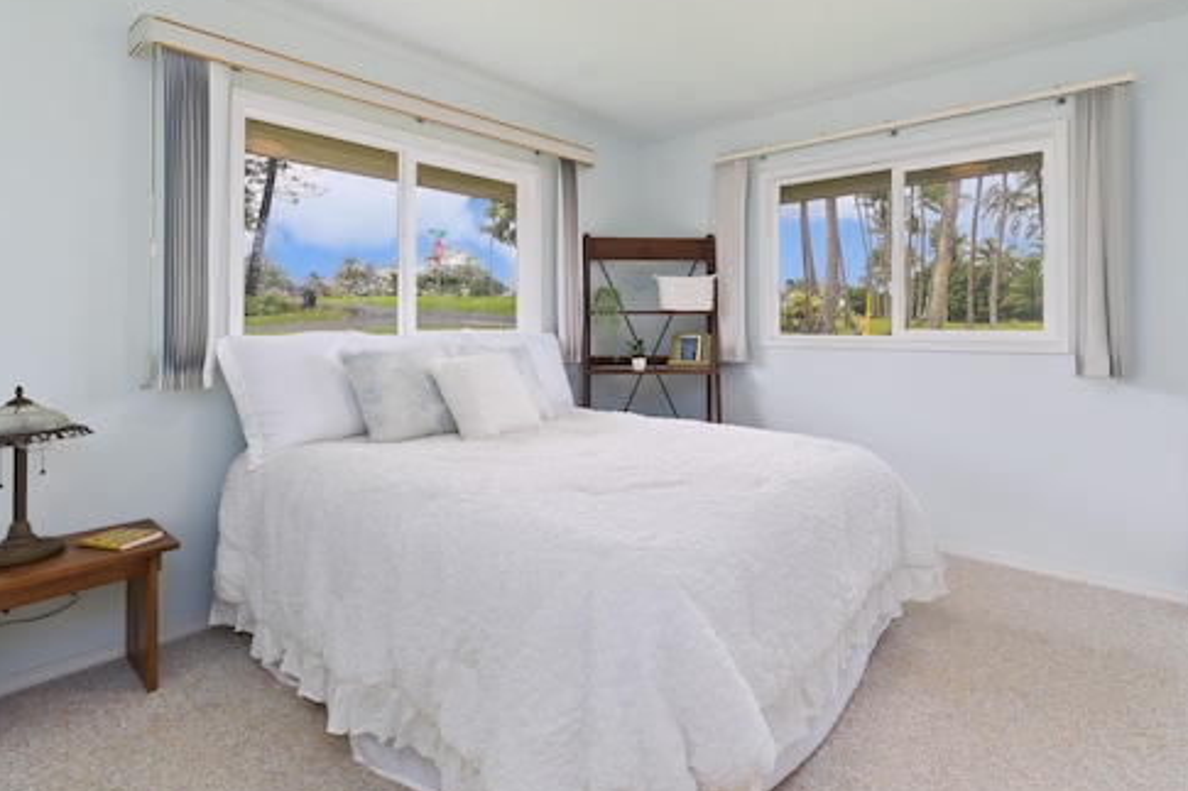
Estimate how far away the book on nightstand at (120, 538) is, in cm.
202.3
